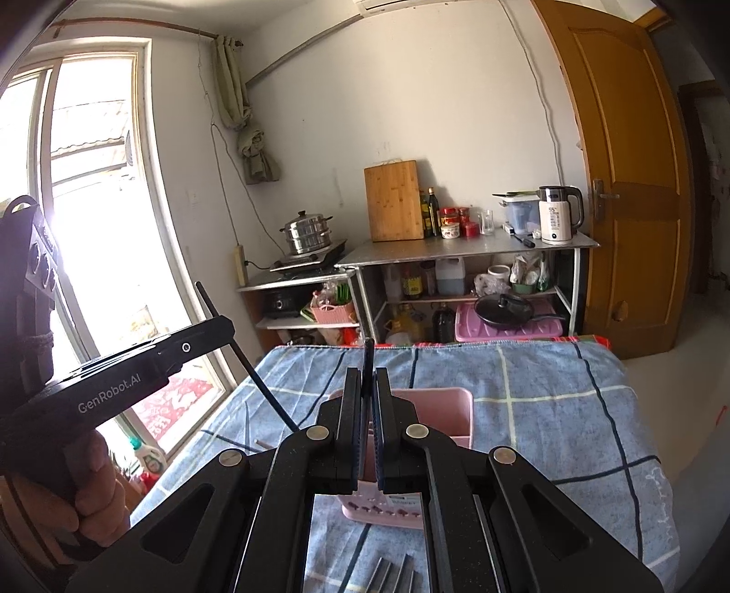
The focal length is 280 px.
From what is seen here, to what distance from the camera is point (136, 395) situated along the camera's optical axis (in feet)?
0.269

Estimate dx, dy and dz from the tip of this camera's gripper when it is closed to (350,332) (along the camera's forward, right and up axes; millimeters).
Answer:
(1547, -76, -121)

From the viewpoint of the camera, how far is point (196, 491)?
51 millimetres

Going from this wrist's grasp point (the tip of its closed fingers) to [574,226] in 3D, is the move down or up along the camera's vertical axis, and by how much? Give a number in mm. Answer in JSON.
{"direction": "up", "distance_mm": 369}

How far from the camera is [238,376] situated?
1520 millimetres

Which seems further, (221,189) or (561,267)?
(221,189)

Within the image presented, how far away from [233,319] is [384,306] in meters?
0.881

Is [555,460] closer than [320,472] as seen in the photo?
No

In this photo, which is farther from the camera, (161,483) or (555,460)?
(161,483)

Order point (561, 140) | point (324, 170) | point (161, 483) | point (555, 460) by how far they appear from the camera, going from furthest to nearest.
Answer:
point (324, 170), point (561, 140), point (161, 483), point (555, 460)

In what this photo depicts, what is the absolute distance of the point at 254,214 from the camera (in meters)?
1.628

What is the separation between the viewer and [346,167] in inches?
60.30

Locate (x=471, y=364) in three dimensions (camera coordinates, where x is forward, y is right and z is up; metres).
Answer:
(0.479, 0.197, -0.106)

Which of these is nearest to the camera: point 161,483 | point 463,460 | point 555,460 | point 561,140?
point 463,460

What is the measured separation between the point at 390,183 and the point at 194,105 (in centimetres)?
127.1

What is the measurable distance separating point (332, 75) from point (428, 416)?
1.834 meters

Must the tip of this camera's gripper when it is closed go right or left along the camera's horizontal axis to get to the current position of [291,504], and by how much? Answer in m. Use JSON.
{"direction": "left", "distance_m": 0.018}

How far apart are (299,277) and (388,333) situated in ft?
1.937

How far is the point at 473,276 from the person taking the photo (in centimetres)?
149.7

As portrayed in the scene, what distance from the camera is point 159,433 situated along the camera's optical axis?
4.381 ft

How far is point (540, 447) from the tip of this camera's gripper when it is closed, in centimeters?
31.9

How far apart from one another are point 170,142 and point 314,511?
1631mm

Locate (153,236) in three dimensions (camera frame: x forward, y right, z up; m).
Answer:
(1.149, -1.106, 0.372)

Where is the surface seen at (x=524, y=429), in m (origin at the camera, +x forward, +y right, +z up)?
(0.321, 0.226, -0.174)

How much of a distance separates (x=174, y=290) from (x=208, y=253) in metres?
0.280

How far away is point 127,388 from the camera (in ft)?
0.258

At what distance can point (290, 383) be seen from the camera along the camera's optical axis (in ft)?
1.825
